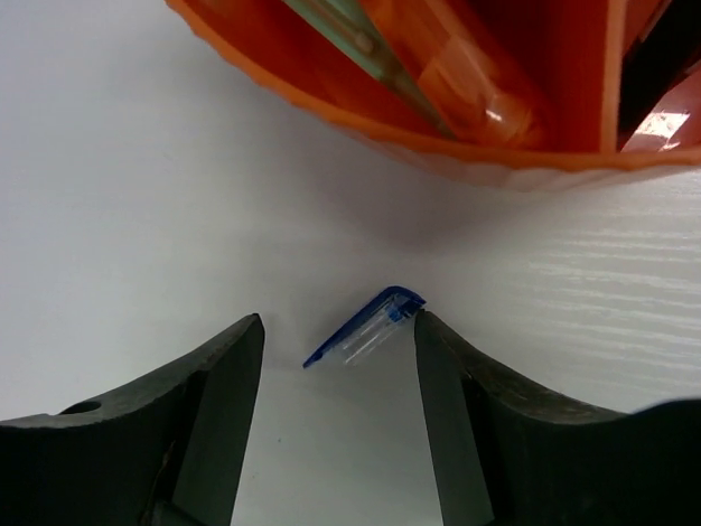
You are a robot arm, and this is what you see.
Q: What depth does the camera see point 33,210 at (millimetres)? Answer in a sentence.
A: The depth at point 33,210 is 199 millimetres.
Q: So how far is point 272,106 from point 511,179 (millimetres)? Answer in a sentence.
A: The actual distance between point 272,106 and point 511,179 is close to 88 millimetres.
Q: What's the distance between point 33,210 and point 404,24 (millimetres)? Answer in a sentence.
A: In the real scene, point 33,210 and point 404,24 are separated by 195 millimetres, point to point.
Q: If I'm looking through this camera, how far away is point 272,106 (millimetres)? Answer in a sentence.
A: Point 272,106 sits 163 millimetres from the camera.
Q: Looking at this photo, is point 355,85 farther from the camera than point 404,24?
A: Yep.
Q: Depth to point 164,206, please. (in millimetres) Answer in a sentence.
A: Point 164,206 has a depth from the camera of 179 millimetres.
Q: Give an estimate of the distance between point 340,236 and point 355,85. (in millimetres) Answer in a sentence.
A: Point 340,236 and point 355,85 sit about 52 millimetres from each other.
